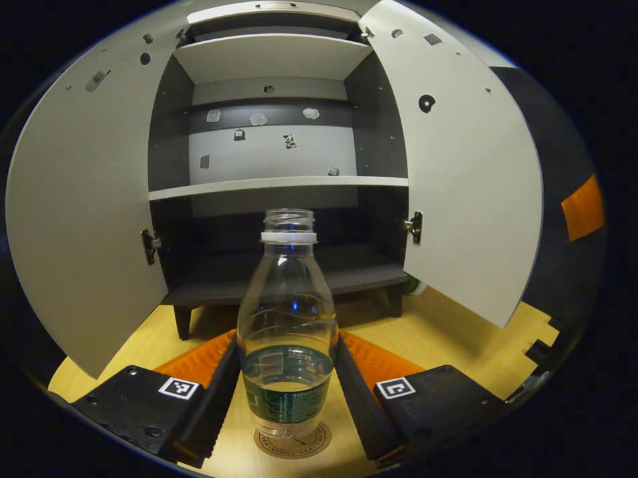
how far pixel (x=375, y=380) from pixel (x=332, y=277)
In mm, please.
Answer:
~294 millimetres
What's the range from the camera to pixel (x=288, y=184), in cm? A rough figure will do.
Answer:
~29 centimetres
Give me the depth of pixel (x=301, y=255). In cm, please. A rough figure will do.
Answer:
~11 centimetres
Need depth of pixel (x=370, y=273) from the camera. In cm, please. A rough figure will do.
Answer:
~38 centimetres
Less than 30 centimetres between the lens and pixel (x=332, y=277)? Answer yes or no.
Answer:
no
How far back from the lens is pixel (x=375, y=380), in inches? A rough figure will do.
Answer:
~3 inches
